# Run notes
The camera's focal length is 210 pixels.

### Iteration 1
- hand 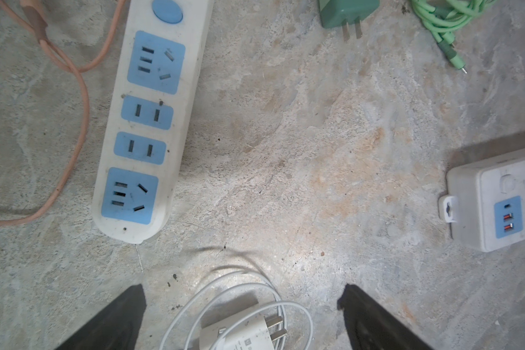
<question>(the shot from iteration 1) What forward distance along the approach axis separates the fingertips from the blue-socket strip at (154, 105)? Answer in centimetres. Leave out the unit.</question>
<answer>9.5</answer>
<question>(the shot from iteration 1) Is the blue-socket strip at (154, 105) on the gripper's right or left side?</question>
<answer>left</answer>

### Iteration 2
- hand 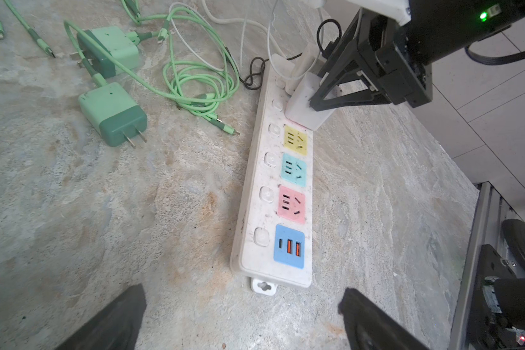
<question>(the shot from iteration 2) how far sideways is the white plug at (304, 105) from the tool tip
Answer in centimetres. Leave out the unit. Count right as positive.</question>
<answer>8.0</answer>
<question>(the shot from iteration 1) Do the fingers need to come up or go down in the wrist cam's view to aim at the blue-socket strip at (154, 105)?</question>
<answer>up</answer>
